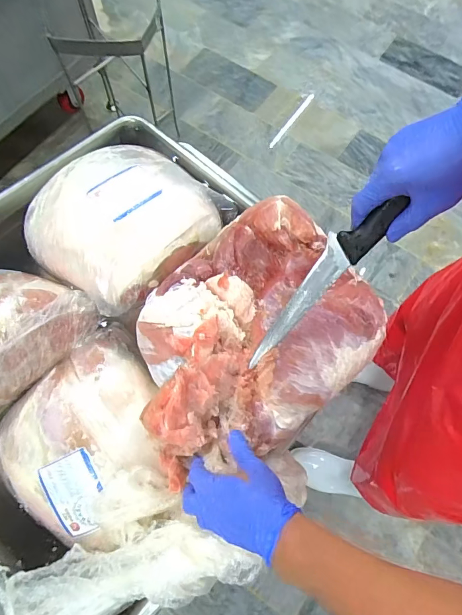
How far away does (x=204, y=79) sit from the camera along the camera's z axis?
164.8 cm

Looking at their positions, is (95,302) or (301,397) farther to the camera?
(95,302)

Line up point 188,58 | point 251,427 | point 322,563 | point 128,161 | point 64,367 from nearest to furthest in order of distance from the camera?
point 322,563 → point 251,427 → point 64,367 → point 128,161 → point 188,58

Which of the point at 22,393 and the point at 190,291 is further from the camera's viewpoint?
the point at 22,393

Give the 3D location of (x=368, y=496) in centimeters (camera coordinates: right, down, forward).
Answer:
(33.1, 45.6, 92.1)

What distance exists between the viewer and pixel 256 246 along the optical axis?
0.522 metres

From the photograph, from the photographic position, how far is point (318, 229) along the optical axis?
56.2 cm

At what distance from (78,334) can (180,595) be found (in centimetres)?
37.8

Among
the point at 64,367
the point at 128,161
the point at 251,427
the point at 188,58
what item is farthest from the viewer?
the point at 188,58

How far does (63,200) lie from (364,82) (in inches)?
61.96

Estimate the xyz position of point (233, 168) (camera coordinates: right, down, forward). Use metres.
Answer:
(0.011, -0.527, 1.451)

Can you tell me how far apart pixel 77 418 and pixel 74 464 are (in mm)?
59

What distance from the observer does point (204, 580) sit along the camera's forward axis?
466 mm

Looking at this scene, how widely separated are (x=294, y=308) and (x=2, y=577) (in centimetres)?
47.9

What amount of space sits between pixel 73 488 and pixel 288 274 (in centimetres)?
40.6

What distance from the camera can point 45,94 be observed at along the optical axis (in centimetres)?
130.9

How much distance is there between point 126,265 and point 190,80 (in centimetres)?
139.4

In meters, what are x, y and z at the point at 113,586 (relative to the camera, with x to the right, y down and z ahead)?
(-0.139, 0.329, 0.451)

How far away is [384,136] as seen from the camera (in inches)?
62.99

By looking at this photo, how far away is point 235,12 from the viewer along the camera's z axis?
177.5cm

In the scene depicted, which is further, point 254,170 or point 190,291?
point 254,170

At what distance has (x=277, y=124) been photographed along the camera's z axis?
1.601 meters

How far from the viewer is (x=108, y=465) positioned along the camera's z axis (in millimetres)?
512
